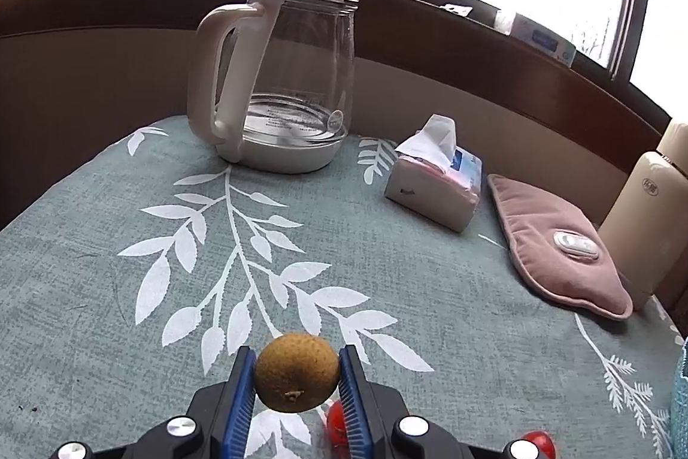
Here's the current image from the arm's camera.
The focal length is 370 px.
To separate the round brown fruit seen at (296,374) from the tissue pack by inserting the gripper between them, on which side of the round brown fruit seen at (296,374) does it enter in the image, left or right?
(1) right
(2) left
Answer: 1
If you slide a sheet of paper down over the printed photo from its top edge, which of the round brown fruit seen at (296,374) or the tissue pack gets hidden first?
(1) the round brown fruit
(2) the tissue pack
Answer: 2
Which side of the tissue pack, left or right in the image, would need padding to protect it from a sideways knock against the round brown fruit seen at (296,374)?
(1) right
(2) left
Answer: 2
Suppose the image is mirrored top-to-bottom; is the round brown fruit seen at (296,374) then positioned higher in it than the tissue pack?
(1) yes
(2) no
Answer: 1
